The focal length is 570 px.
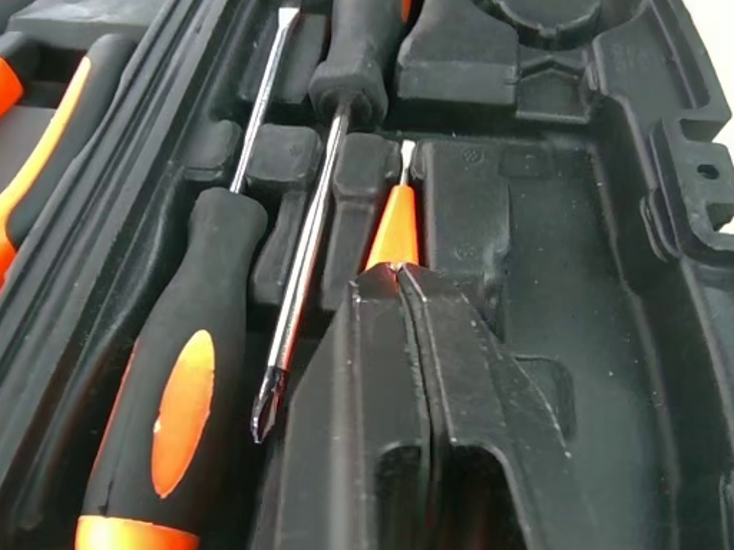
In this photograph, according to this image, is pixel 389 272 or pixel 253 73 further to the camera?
pixel 253 73

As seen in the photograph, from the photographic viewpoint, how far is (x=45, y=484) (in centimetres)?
10.4

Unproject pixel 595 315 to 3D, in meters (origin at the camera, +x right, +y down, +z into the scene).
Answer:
(0.054, 0.010, 0.137)

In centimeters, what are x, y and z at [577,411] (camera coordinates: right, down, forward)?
(4.5, 3.0, 12.5)

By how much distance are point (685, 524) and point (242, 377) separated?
0.09 metres

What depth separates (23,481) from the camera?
0.342 ft

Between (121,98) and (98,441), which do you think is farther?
(121,98)

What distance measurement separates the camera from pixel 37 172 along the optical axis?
0.459 ft

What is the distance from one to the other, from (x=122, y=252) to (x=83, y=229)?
10mm

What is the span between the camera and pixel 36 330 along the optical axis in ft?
0.38

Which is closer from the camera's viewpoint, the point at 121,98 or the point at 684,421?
the point at 684,421

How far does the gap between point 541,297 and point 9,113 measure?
0.16 meters

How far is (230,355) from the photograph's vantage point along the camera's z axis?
11.9cm

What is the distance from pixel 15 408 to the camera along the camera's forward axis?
10.8 cm

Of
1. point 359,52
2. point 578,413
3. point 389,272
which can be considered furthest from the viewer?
point 359,52

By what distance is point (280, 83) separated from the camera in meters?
0.17

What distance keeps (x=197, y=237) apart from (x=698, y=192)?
115 mm

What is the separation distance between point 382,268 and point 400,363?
37mm

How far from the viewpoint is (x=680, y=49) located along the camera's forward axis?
0.525 ft

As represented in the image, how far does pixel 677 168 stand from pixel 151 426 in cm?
12.8

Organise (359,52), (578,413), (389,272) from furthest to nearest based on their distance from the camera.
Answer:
(359,52) → (578,413) → (389,272)

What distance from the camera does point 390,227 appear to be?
0.433ft

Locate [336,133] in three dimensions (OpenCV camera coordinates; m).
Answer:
(-0.008, -0.039, 0.155)
